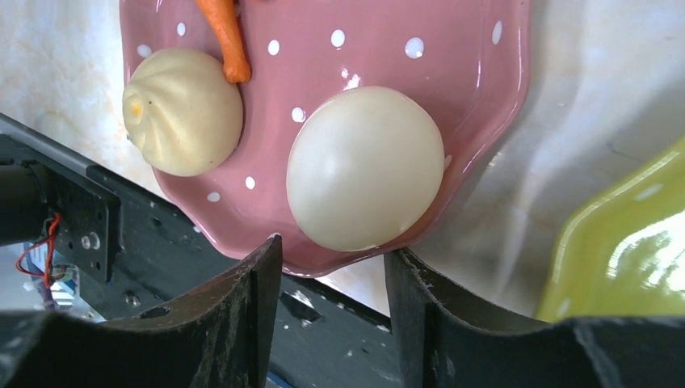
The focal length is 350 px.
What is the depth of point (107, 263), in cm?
25.5
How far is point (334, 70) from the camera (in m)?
0.14
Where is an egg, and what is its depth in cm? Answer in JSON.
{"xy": [367, 153], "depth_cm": 10.2}
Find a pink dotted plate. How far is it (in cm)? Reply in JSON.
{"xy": [441, 50], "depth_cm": 12.3}
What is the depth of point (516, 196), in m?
0.12
